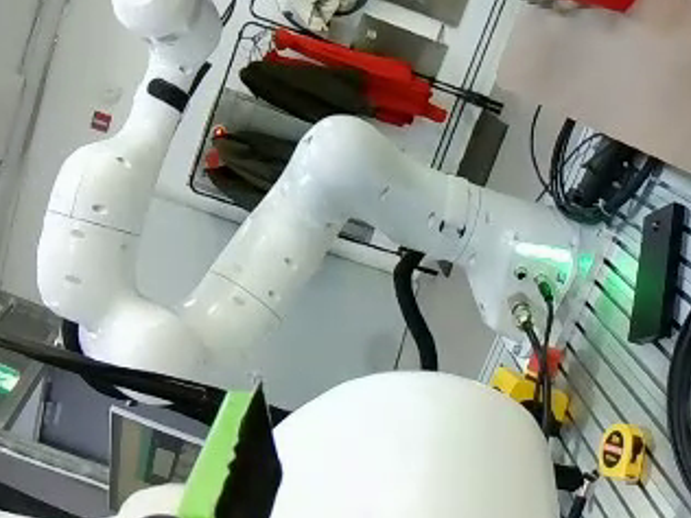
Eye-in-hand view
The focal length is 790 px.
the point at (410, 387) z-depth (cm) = 28.2
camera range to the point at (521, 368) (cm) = 103.8
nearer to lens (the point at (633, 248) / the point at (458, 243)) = point at (633, 248)
